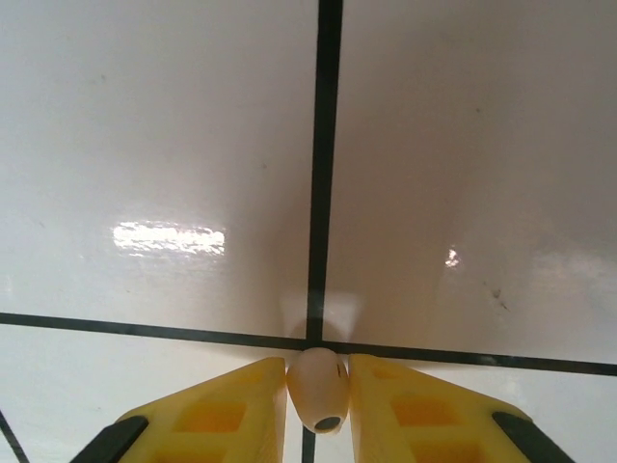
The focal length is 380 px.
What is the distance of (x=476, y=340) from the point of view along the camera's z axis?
89mm

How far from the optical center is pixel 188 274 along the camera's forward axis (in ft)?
0.283

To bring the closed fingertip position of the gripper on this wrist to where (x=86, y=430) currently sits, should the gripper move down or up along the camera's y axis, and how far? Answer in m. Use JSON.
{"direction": "down", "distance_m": 0.028}

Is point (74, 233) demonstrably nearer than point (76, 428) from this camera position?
Yes

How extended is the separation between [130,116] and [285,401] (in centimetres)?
7.1

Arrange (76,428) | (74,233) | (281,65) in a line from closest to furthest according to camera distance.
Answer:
(281,65) < (74,233) < (76,428)

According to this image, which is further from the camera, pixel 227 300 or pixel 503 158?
pixel 227 300

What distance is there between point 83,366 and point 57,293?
26 mm

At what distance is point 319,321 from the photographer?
0.090 meters

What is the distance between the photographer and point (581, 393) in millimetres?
94

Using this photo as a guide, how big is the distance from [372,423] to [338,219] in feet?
0.122

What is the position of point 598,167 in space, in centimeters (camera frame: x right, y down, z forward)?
(5.2, -1.2, 6.7)

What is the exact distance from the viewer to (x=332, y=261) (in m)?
0.081

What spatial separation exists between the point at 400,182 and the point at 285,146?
0.022 metres

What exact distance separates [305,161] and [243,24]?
2.5 centimetres

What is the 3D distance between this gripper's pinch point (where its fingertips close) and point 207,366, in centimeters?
3.0

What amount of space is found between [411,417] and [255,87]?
65mm

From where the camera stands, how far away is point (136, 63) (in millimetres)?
65

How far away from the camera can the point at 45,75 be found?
2.65 inches

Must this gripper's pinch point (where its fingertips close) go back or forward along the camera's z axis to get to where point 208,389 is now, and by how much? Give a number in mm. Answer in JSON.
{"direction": "back", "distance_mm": 20}

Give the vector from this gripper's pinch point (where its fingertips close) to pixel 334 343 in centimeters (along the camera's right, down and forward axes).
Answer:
(0.4, -0.8, 0.0)

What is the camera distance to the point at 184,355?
100mm

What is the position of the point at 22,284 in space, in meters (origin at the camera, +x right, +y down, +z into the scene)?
(-0.070, 0.012, 0.092)

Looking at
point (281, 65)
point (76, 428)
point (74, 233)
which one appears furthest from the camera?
point (76, 428)

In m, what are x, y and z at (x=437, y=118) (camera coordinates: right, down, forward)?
(0.022, -0.020, 0.065)

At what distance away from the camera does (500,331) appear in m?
0.087
